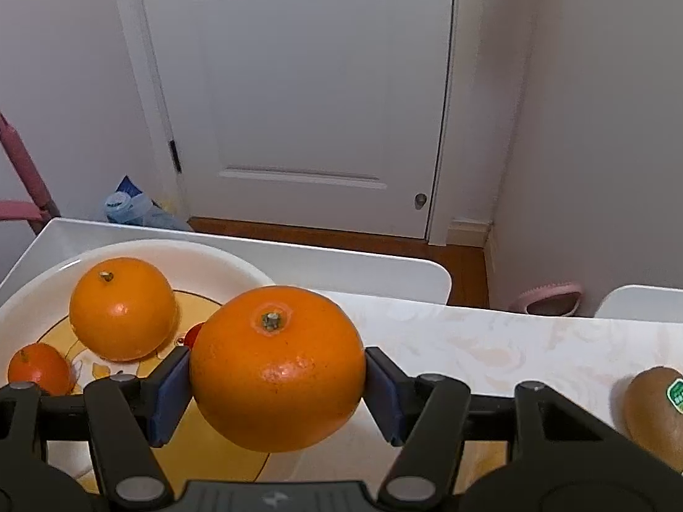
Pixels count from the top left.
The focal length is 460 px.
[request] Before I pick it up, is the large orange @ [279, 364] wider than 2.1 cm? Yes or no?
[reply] Yes.
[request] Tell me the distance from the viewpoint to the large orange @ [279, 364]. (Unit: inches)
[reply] 4.5 in.
